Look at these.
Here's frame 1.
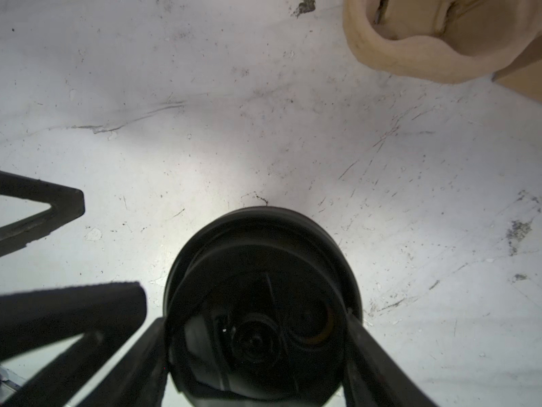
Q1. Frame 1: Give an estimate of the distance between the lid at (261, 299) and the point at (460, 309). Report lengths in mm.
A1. 211 millimeters or so.

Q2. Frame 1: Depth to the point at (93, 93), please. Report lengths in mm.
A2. Close to 202 millimeters.

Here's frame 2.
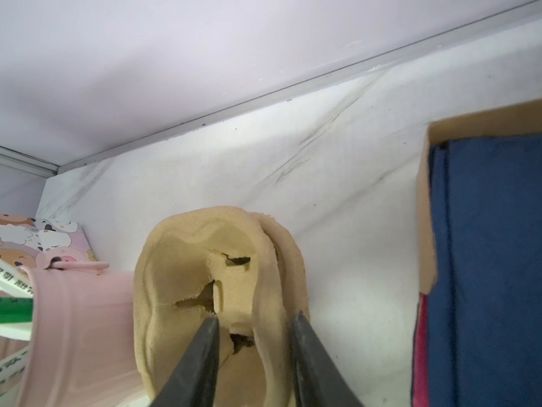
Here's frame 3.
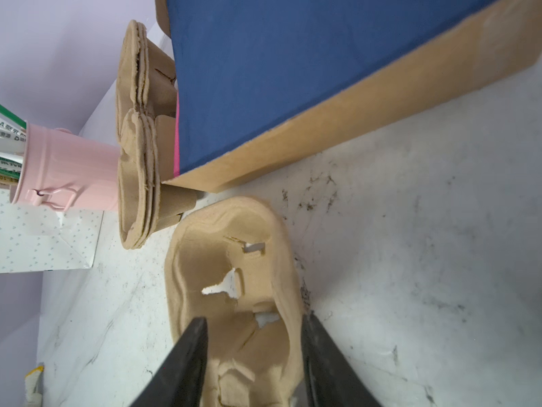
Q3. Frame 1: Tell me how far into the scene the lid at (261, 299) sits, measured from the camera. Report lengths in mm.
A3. Around 87 millimeters.

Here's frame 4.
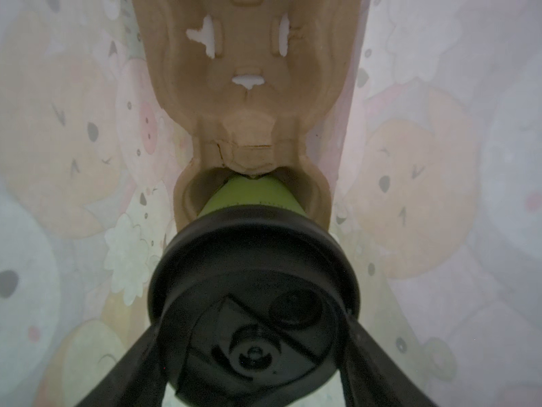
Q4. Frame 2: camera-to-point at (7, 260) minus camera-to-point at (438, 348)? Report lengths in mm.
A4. About 117 millimeters.

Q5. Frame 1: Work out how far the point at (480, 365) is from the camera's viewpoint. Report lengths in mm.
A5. Approximately 214 millimeters.

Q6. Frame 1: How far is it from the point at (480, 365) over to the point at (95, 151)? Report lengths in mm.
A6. Around 390 millimeters.

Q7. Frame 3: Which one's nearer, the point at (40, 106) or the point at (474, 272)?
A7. The point at (474, 272) is the nearer one.

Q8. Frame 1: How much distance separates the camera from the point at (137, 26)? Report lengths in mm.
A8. Somewhere near 195 millimeters.

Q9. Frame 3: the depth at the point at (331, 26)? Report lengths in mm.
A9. It's about 117 millimeters away.

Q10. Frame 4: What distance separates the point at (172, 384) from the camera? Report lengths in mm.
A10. 79 millimeters or so.

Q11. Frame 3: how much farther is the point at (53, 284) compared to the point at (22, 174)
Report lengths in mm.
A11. Around 291 millimeters deeper.

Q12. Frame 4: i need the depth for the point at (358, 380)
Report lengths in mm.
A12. Estimated at 68 millimeters.

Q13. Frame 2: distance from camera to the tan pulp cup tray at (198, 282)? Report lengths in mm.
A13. Somewhere near 152 millimeters.

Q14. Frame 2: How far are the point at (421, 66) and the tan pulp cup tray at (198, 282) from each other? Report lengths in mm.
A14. Estimated: 205 millimeters.

